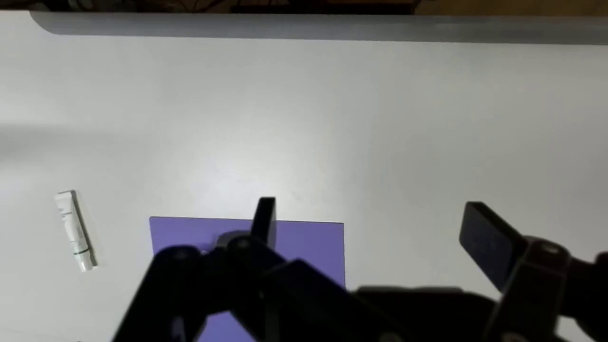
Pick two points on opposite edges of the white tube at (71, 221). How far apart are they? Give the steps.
Real span ≈ 14.3 cm
Edge pixels: (62, 192), (86, 270)
Span in the image = sqrt((86 - 62)^2 + (270 - 192)^2) = 82 px
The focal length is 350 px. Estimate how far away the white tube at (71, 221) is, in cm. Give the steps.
Distance from the camera = focal length * real span / span in the image = 350 * 14.3 / 82 = 61.0 cm
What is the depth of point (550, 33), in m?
0.44
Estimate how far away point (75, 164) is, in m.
0.59
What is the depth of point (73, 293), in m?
0.65
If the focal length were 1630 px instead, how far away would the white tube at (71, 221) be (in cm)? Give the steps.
Distance from the camera = focal length * real span / span in the image = 1630 * 14.3 / 82 = 284.3 cm
